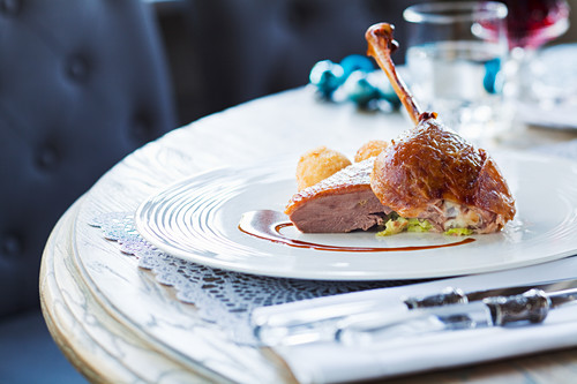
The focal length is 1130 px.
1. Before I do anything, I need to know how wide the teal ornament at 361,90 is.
1.5 inches
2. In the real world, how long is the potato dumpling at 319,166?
1.4 inches
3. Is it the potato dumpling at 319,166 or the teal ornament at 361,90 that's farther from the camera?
the teal ornament
